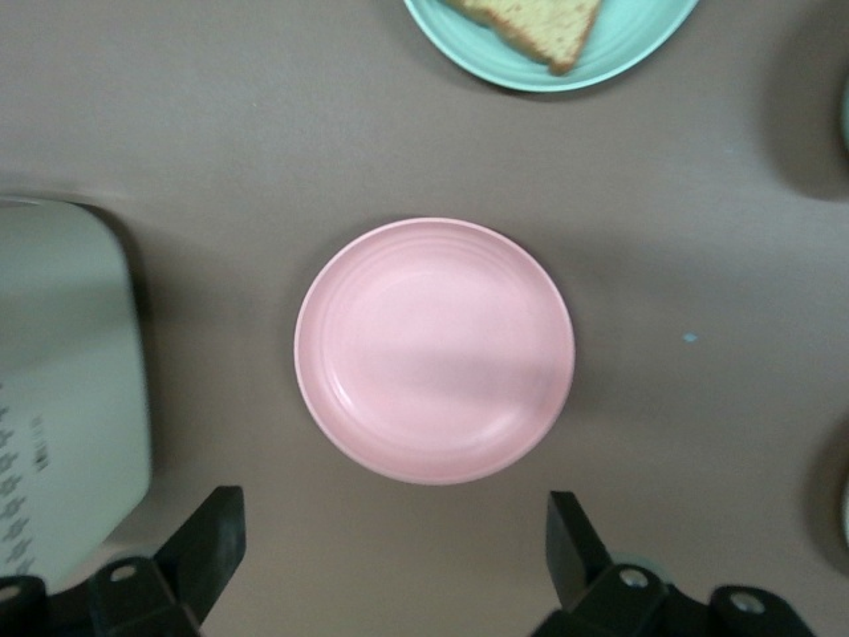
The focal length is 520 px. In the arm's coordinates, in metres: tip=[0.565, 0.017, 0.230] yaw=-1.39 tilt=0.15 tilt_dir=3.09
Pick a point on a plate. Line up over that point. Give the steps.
Plate: at (434, 341)
Spot straight below the gripper: (424, 337)
Offset right in the image ≈ 0.007 m
Offset up in the image ≈ -0.003 m
Image right, in the arm's axes = (cos(yaw), sin(yaw)) = (cos(-1.39), sin(-1.39)) = (0.180, -0.984)
Image up, in the arm's axes = (-sin(yaw), cos(yaw)) = (0.984, 0.180)
Move = offset right × image right + offset up × image up = 0.007 × (0.180, -0.984) + (-0.003) × (0.984, 0.180) = (-0.002, -0.007) m
Goal = tip + move = (0.565, 0.017) + (-0.002, -0.007) = (0.563, 0.010) m
Distance to move = √((-0.002)² + (-0.007)²) = 0.007 m
Lined up to begin with (within 0.02 m)? 0.007 < 0.02, so yes
